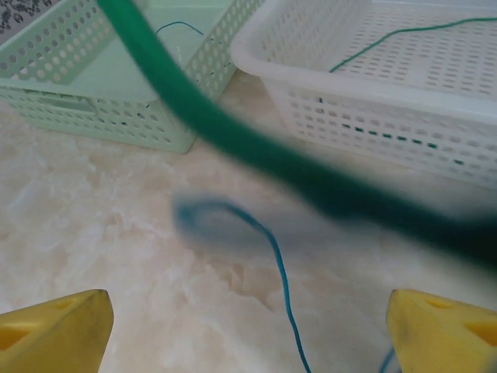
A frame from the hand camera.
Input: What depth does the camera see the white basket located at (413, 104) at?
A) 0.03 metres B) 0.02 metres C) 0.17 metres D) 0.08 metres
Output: C
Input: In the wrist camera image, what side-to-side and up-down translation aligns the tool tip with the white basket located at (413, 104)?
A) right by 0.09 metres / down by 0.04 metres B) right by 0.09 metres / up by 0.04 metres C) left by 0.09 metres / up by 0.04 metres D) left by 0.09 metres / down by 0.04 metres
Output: B
